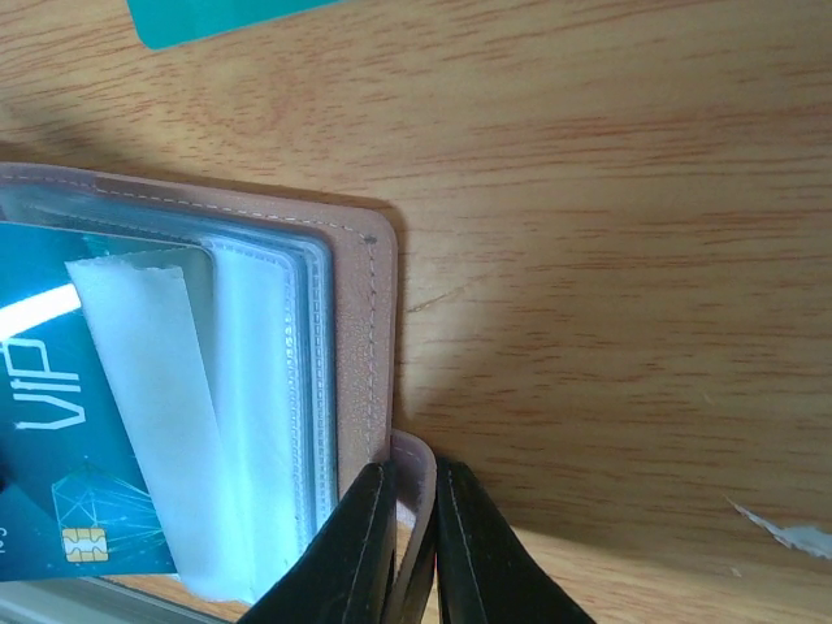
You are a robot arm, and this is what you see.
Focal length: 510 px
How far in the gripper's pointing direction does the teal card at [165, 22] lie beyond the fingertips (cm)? 1.6 centimeters
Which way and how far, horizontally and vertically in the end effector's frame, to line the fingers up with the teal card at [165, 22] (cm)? 3.8 centimeters to the left, 7.8 centimeters up
